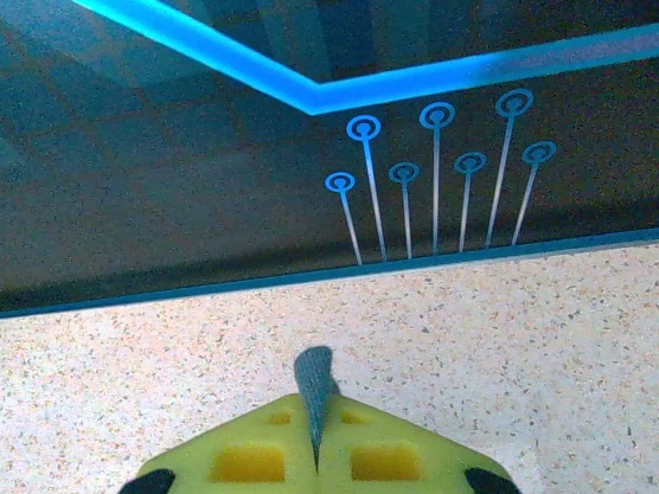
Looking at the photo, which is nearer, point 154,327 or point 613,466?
point 613,466

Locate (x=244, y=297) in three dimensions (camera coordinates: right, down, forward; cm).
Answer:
(-6.2, 3.8, 34.0)

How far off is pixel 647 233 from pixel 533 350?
115mm

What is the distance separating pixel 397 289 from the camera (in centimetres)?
32.2

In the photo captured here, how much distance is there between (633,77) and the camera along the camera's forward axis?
0.21m

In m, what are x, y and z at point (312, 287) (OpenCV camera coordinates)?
(-0.013, 0.029, 0.334)

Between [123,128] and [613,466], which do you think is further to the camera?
[613,466]

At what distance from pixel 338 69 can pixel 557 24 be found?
91mm

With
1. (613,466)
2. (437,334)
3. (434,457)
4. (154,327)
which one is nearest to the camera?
(434,457)

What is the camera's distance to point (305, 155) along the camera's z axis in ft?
0.82

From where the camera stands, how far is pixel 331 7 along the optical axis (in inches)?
7.11

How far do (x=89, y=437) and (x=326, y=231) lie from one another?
213 mm

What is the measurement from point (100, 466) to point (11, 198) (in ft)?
0.59

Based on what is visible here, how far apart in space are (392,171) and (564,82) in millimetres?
93

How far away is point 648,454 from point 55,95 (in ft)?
1.14

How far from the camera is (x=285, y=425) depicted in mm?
77

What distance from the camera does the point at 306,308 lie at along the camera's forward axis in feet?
1.07

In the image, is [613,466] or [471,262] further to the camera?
[471,262]

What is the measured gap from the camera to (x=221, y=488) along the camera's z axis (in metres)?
0.06

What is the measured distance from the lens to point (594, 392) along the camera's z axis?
26.8 centimetres

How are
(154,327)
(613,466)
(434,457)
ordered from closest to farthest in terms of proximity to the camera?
(434,457)
(613,466)
(154,327)

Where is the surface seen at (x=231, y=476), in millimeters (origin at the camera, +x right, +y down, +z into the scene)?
(-15, 36, 71)

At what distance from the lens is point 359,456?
70mm
